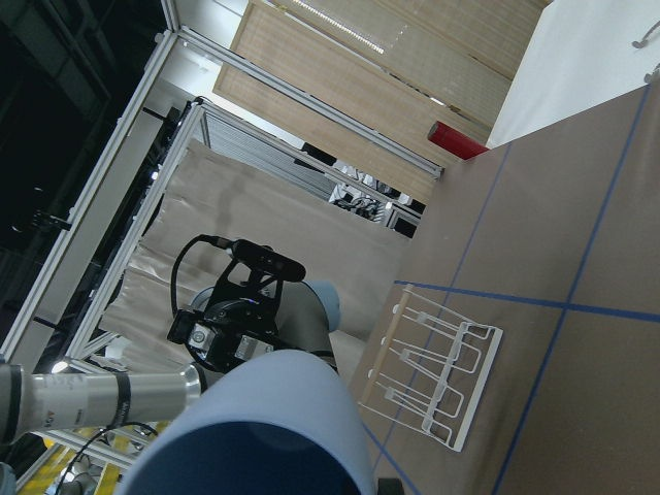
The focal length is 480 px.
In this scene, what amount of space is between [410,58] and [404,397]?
137.4 cm

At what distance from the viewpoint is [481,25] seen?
1840mm

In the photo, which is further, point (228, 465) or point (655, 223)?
point (655, 223)

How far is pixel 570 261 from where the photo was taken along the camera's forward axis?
731 millimetres

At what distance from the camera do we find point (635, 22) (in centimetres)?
101.1

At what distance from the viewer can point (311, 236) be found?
1.747 m

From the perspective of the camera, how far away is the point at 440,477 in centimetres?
78.7

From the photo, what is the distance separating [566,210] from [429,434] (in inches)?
18.05

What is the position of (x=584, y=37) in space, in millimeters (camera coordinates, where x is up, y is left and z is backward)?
(519, -633, -1181)

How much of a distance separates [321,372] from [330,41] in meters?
1.864

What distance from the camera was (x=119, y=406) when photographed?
1.706 ft

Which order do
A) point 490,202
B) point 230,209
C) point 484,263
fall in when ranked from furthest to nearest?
point 230,209 > point 490,202 > point 484,263

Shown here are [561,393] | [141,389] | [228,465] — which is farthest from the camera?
[561,393]

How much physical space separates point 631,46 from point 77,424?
1186mm

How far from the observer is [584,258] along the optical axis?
706mm

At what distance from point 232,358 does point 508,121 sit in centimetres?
115.6

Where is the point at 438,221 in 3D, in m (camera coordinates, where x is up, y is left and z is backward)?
(0.066, -0.290, -1.273)

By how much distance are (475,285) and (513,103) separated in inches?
27.74

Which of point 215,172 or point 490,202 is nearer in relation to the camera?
point 490,202

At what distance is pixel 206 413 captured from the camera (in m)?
0.138

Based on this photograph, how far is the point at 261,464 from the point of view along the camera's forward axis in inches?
8.42

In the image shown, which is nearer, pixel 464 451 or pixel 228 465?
pixel 228 465

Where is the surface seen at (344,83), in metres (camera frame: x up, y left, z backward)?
(0.643, -0.058, -1.880)
